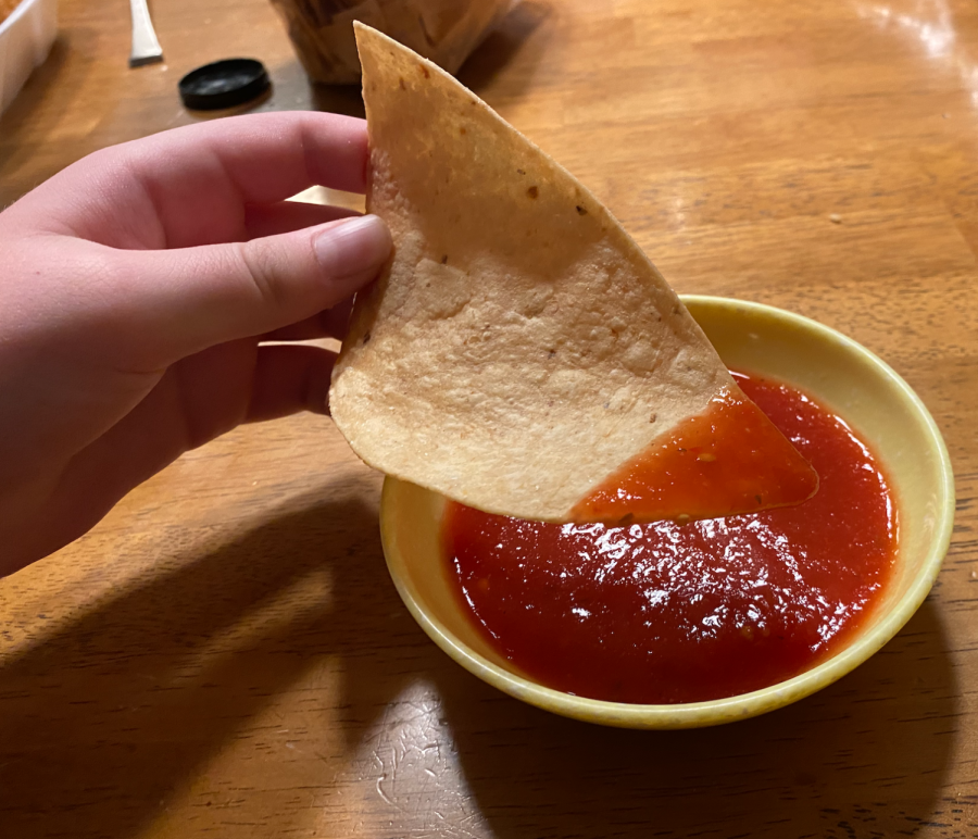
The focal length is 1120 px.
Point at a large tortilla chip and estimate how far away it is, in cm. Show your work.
Location: (513, 321)
Opposite edges: (356, 29), (648, 516)
Span in the image = √((648 - 356)² + (516 - 29)²) = 568 px
Real span ≈ 12.8 cm
Distance from the camera = focal length × real span / span in the image = 1120 × 12.8 / 568 = 25.2 cm
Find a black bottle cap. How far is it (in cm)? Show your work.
Location: (224, 84)
Opposite edges: (180, 94), (267, 74)
Span in the image = √((267 - 180)² + (94 - 74)²) = 89 px
Real span ≈ 4.0 cm
Distance from the camera = focal length × real span / span in the image = 1120 × 4.0 / 89 = 50.3 cm
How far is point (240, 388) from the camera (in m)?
0.326
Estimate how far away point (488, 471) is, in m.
0.245
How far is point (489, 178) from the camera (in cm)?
25.1
